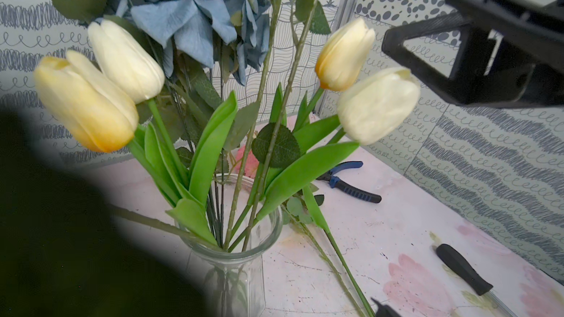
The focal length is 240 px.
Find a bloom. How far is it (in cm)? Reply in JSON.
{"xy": [85, 101], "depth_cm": 10.5}
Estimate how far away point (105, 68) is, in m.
0.136
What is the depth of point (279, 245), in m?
0.411
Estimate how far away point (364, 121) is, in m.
0.141
